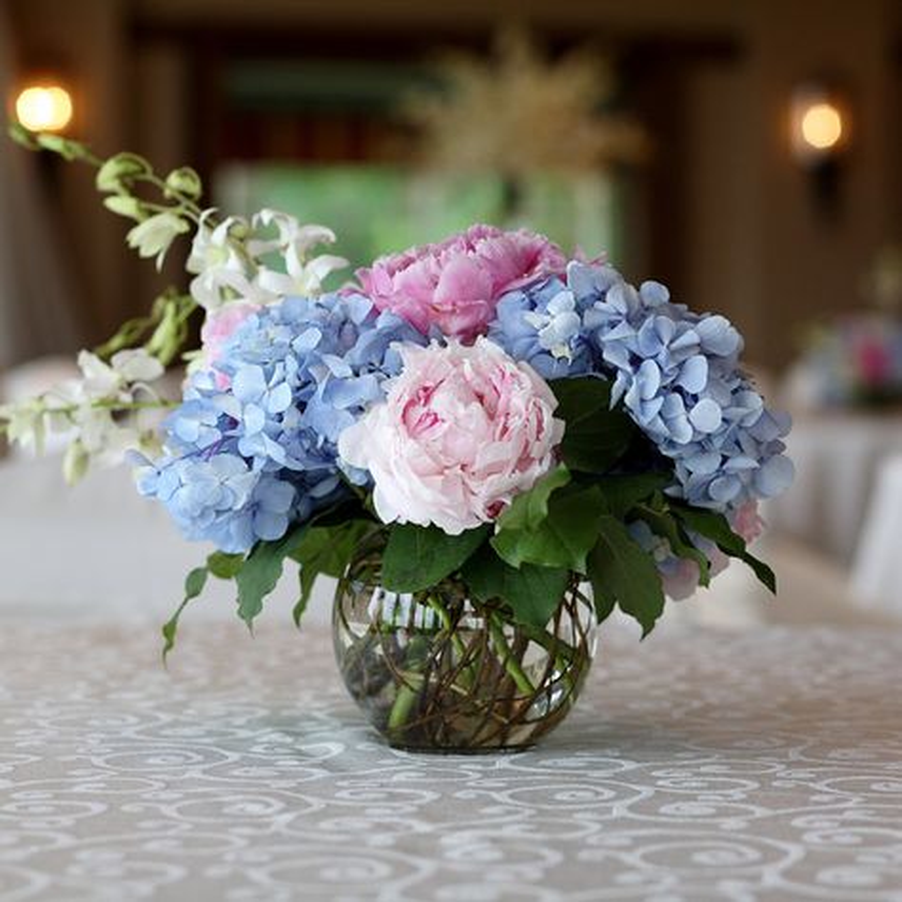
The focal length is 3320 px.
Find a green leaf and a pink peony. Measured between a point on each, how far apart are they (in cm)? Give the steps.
Green leaf: at (627, 575), depth ≈ 185.5 cm
Pink peony: at (455, 436), depth ≈ 179.6 cm
Difference in the image plane ≈ 12.3 cm
Depth difference = 185.5 - 179.6 = 5.9 cm
Straight-line distance = √(difference in the image plane² + depth difference²) = √(12.3² + 5.9²) = 13.6 cm
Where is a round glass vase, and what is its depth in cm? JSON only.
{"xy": [457, 663], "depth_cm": 187.5}
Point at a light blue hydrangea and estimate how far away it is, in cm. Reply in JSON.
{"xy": [657, 375], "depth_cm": 181.9}
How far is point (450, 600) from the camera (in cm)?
187.6
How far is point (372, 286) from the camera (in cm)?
188.6
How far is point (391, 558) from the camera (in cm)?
183.9
